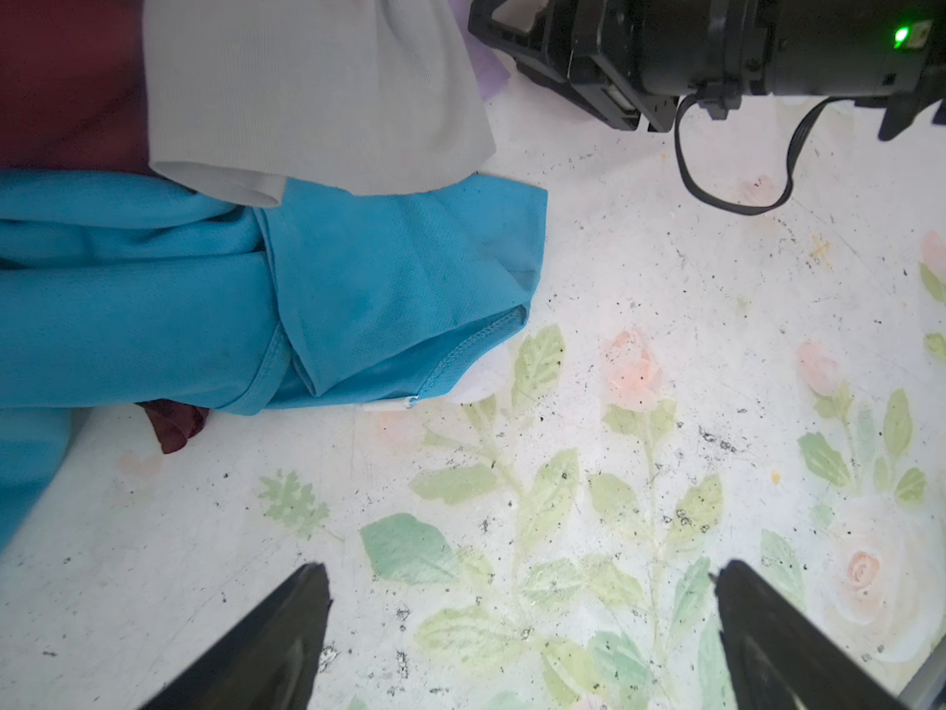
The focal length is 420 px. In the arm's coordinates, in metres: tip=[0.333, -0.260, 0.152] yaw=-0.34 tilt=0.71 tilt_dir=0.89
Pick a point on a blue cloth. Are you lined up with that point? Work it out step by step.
Blue cloth: at (122, 289)
Going straight down, the gripper lands at: (450, 505)
Offset right in the picture: about -0.119 m
Offset up in the picture: about 0.079 m
Picture right, in the arm's axes = (cos(yaw), sin(yaw)) = (cos(-0.34), sin(-0.34)) = (0.943, -0.333)
Picture up, in the arm's axes = (-sin(yaw), cos(yaw)) = (0.333, 0.943)
Move = offset right * picture right + offset up * picture up = -0.119 * (0.943, -0.333) + 0.079 * (0.333, 0.943) = (-0.086, 0.114) m
Target = tip + move = (0.333, -0.260) + (-0.086, 0.114) = (0.247, -0.146) m
Distance to move = sqrt((-0.086)^2 + 0.114^2) = 0.143 m
Lined up (within 0.02 m)? 0.143 >= 0.02, so no
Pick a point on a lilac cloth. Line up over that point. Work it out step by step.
Lilac cloth: at (492, 75)
Going straight down, the gripper lands at: (450, 505)
Offset right in the picture: about 0.019 m
Offset up in the picture: about 0.243 m
Picture right, in the arm's axes = (cos(yaw), sin(yaw)) = (cos(-0.34), sin(-0.34)) = (0.943, -0.333)
Picture up, in the arm's axes = (-sin(yaw), cos(yaw)) = (0.333, 0.943)
Move = offset right * picture right + offset up * picture up = 0.019 * (0.943, -0.333) + 0.243 * (0.333, 0.943) = (0.099, 0.223) m
Target = tip + move = (0.333, -0.260) + (0.099, 0.223) = (0.432, -0.037) m
Distance to move = sqrt(0.099^2 + 0.223^2) = 0.244 m
Lined up already (within 0.02 m)? 0.244 >= 0.02, so no
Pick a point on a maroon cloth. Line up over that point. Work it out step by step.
Maroon cloth: at (42, 67)
Going straight down, the gripper lands at: (450, 505)
Offset right in the picture: about -0.120 m
Offset up in the picture: about 0.120 m
Picture right, in the arm's axes = (cos(yaw), sin(yaw)) = (cos(-0.34), sin(-0.34)) = (0.943, -0.333)
Picture up, in the arm's axes = (-sin(yaw), cos(yaw)) = (0.333, 0.943)
Move = offset right * picture right + offset up * picture up = -0.120 * (0.943, -0.333) + 0.120 * (0.333, 0.943) = (-0.073, 0.153) m
Target = tip + move = (0.333, -0.260) + (-0.073, 0.153) = (0.260, -0.107) m
Distance to move = sqrt((-0.073)^2 + 0.153^2) = 0.170 m
Lined up already (within 0.02 m)? 0.170 >= 0.02, so no
